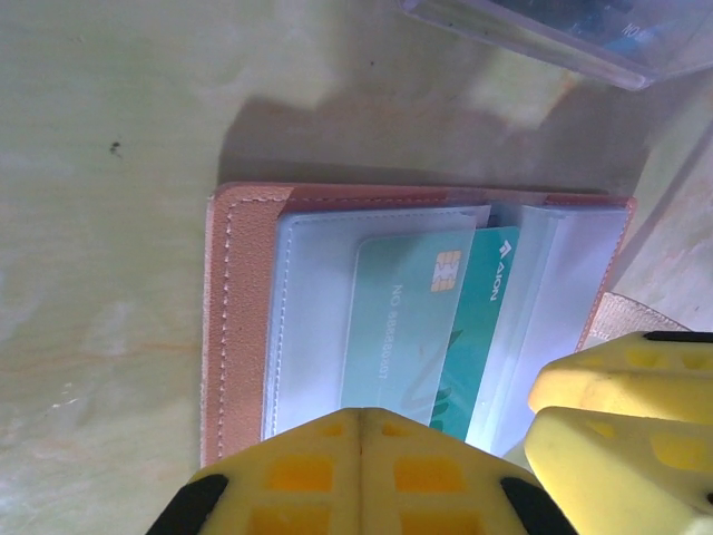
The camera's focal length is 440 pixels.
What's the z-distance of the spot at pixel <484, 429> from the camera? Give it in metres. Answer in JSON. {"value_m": 0.158}
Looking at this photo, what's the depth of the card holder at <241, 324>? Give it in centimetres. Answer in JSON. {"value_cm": 9.2}
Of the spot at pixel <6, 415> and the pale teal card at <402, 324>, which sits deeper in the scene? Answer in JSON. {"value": "pale teal card at <402, 324>"}
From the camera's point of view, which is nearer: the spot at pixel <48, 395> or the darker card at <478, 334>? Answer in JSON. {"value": "spot at pixel <48, 395>"}
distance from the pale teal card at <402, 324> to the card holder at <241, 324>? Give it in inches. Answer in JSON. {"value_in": 1.6}
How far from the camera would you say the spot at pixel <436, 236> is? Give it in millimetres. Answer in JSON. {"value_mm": 105}
